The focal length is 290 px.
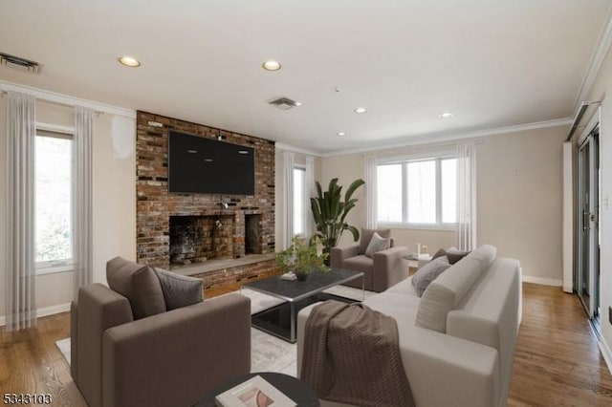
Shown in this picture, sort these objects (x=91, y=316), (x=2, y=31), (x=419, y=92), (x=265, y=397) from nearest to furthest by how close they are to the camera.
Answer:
1. (x=265, y=397)
2. (x=91, y=316)
3. (x=2, y=31)
4. (x=419, y=92)

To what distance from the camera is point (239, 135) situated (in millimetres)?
5145

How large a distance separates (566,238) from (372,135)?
3.19m

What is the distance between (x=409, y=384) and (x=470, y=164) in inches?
179

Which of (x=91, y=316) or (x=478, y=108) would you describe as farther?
(x=478, y=108)

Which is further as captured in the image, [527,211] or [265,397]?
[527,211]

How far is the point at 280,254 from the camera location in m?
3.27

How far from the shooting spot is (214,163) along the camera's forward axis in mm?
4742

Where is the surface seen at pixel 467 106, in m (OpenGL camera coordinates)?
(2.03, 1.22, -3.72)

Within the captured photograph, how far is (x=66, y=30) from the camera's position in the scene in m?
2.09

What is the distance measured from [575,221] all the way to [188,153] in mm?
5498

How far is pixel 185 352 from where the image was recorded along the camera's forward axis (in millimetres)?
1720

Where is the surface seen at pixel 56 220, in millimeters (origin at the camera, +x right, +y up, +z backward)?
(-2889, -194, -3420)

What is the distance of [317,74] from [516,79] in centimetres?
198

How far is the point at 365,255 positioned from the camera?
183 inches

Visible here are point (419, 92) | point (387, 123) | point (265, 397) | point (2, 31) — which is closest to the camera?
point (265, 397)

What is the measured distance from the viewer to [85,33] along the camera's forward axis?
2.13 meters

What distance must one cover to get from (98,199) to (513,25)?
4.48 m

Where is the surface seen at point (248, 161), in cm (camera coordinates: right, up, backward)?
(-104, 74, -528)

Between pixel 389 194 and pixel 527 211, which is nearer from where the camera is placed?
pixel 527 211

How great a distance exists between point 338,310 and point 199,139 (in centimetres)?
369

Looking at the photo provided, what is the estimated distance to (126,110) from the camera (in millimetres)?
3832

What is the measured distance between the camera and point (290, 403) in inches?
43.0
